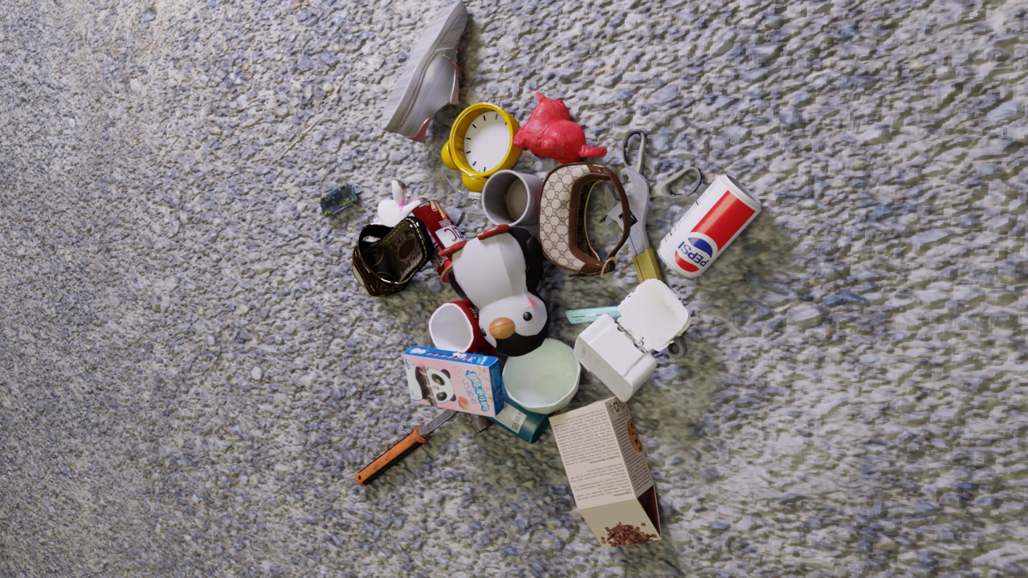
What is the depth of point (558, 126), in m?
1.02
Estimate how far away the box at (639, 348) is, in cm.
101.3
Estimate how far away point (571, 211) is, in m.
1.02
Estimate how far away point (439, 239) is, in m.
1.16
